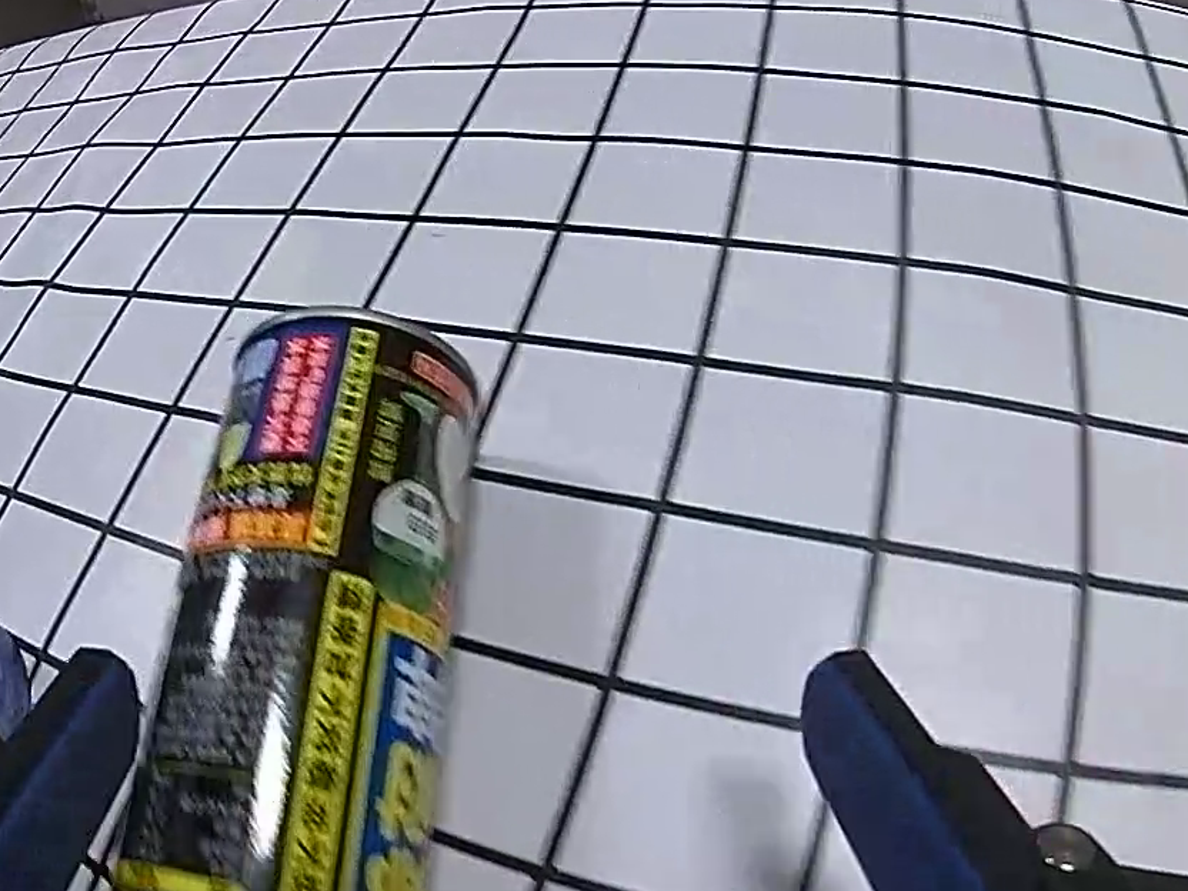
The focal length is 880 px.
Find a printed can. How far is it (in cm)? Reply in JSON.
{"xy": [301, 674], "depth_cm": 12.7}
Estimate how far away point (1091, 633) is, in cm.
13.4
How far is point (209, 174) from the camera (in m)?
0.30
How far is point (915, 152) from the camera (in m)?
0.21
